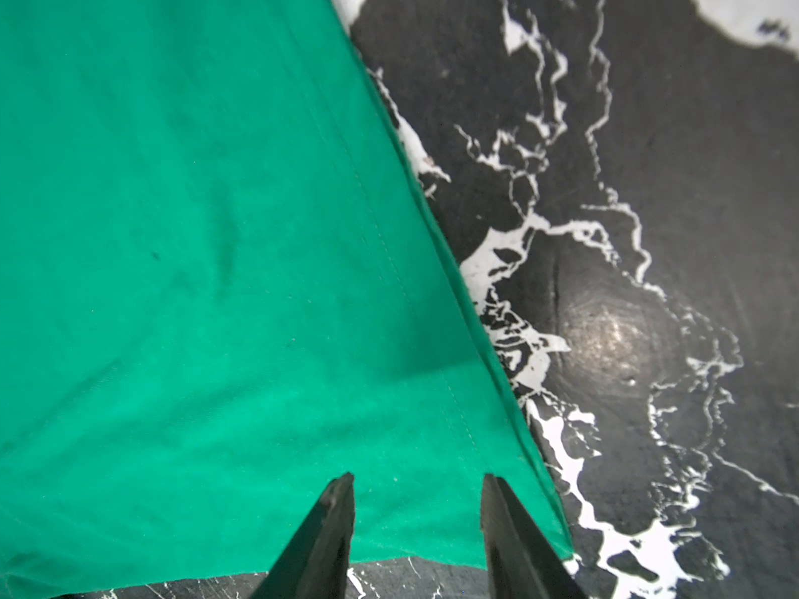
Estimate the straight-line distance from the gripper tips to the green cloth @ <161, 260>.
12.9 centimetres
